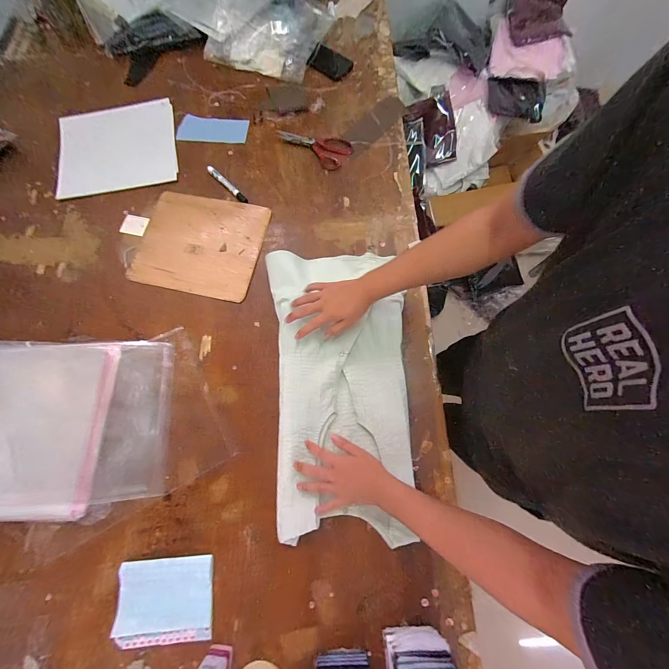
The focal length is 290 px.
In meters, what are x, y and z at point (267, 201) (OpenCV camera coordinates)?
(-0.164, -0.324, 0.703)

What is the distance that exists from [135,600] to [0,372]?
0.507m

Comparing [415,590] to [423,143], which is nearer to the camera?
[415,590]

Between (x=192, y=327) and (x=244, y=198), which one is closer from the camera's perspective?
(x=192, y=327)

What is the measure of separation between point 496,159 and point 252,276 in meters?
1.265

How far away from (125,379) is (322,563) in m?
0.513

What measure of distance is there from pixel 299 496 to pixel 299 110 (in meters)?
0.928

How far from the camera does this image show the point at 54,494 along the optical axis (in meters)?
0.506

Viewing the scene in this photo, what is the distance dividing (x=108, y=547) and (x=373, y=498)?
1.593 feet

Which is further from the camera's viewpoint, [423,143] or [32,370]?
[423,143]

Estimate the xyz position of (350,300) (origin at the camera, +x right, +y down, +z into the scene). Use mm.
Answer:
(29, -62, 523)

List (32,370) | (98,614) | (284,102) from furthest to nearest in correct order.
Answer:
1. (284,102)
2. (32,370)
3. (98,614)

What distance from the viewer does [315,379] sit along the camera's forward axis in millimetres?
571

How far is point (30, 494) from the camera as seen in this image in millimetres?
503

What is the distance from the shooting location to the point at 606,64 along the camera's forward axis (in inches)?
49.98

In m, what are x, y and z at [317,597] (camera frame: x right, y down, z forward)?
(-0.029, 0.450, 0.491)

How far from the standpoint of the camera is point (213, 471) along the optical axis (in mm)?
552

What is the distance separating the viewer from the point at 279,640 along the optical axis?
0.472 m

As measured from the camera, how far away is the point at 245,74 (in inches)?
31.92

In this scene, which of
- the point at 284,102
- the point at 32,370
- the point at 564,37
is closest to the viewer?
the point at 32,370

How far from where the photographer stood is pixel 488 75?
1.170 metres

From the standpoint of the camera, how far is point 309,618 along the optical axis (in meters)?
0.484

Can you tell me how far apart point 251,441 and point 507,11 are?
6.024 ft
